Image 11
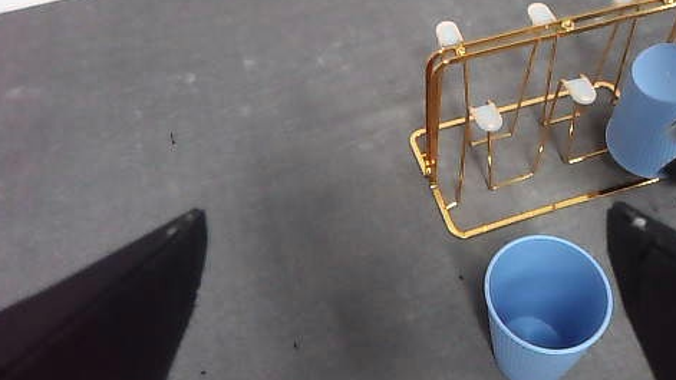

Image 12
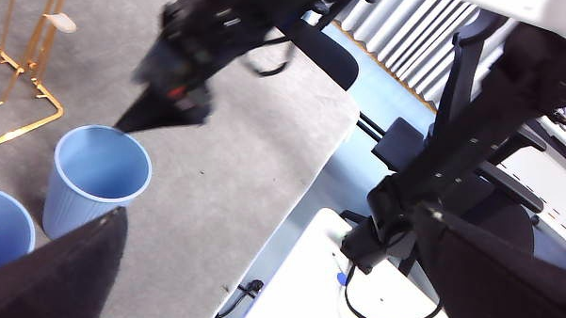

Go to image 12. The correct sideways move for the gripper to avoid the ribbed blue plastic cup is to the right.
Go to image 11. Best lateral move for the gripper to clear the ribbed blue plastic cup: left.
